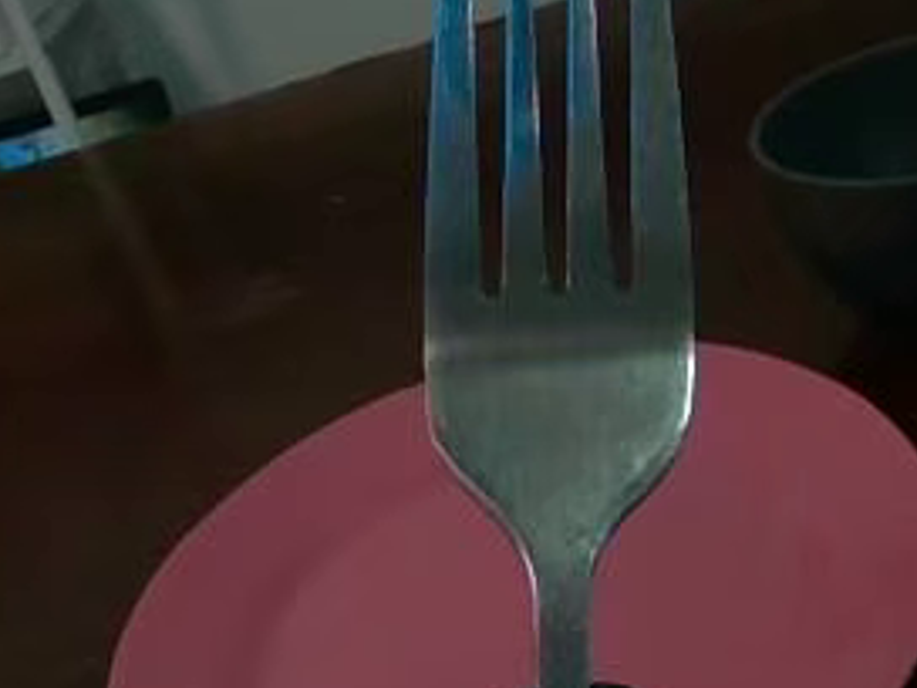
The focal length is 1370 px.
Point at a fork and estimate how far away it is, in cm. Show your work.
Location: (557, 382)
Endpoints: (426, 300), (692, 300)
Size in the image = 692 - 426 = 266 px
Actual size ≈ 2.4 cm
Distance = focal length * actual size / size in the image = 1370 * 2.4 / 266 = 12.4 cm
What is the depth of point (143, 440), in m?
0.470
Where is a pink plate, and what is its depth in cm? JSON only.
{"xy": [342, 618], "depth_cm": 33.9}
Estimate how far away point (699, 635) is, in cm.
29.3
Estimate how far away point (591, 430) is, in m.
0.117
